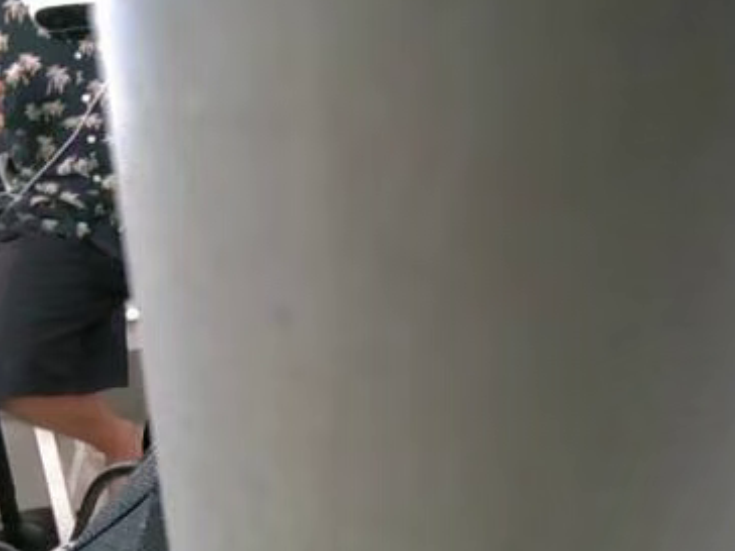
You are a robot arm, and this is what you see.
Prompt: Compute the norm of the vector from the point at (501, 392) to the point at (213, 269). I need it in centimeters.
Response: 1.9 cm.

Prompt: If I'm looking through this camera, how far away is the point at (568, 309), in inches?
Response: 1.8 in.

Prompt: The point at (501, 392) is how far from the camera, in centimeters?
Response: 4.7 cm.

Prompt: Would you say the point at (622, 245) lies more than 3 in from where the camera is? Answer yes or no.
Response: No.

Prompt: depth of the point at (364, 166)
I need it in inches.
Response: 1.8 in.

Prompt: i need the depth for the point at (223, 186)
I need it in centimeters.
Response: 5.0 cm.

